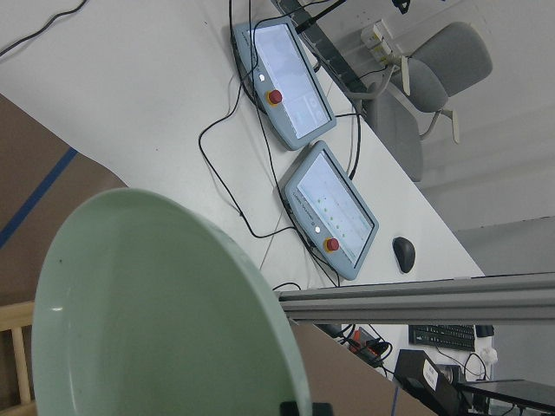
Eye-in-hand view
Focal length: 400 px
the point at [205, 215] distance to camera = 29.1 inches
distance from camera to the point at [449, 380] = 48.0 inches
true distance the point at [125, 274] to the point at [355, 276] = 31.6 inches
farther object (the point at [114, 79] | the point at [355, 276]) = the point at [355, 276]
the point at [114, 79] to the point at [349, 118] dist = 26.7 inches
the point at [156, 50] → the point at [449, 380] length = 47.1 inches
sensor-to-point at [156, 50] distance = 28.8 inches
